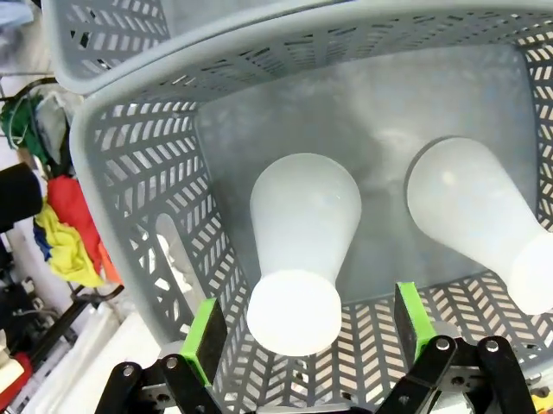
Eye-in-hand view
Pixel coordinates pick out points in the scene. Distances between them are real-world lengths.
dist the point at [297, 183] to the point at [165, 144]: 8.9cm.
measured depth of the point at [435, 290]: 25.5cm.
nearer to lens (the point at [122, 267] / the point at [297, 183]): The point at [122, 267].
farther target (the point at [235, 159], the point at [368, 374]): The point at [235, 159].
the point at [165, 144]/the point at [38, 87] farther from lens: The point at [38, 87].
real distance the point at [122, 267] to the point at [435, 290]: 25.2cm.
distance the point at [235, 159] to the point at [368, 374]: 19.0cm.
